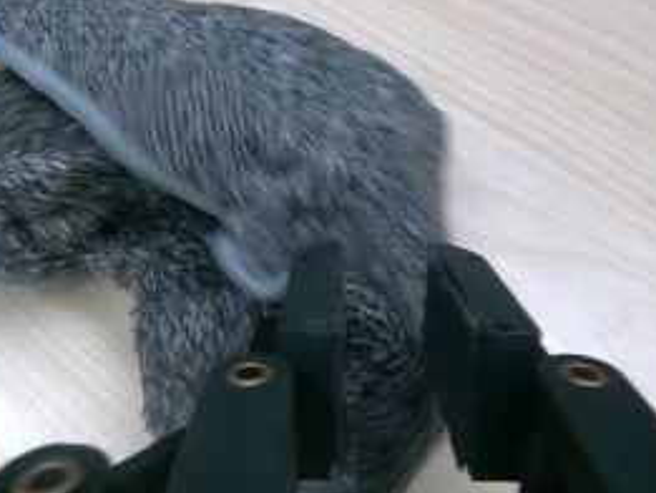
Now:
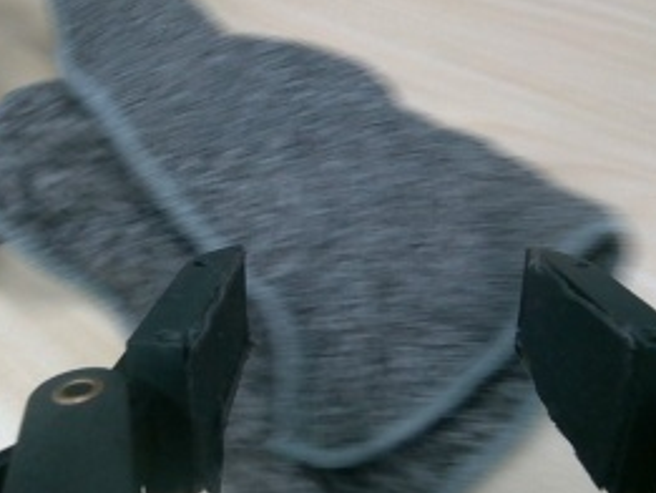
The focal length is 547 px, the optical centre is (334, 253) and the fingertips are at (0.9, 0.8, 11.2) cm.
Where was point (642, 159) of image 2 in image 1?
[636, 251]
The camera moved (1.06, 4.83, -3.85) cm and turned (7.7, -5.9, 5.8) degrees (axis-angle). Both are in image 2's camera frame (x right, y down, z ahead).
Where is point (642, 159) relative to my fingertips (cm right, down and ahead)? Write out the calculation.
In image 1: (636, 251)
Lens distortion: small
Without the rotation = (636, 251) rotated by (-7.7, 5.9, -5.8) degrees = (718, 291)
Parallax in y = 291 - 159 = 132 px
Pixels from centre = 291 - 253 = 38 px
Depth = (focal length · move down - pixels from centre · move ahead) / parallax = (547 · 4.83 - 38 · (-3.85)) / 132 = (2642.01 - (-146.3)) / 132 = 2788.31 / 132 = 21.1 cm
Right of the camera = (x - centre x) · depth / focal length = (642 - 334) · 21.1 / 547 = 11.9 cm
Down from the camera = (y - centre y) · depth / focal length = (159 - 253) · 21.1 / 547 = -3.6 cm
From the fingertips = (right, down, depth) - fingertips = (11.9, -3.6, 21.1) - (0.9, 0.8, 11.2) = (11.0, -4.4, 9.9) cm
Would closing now pinch that exact spot? no
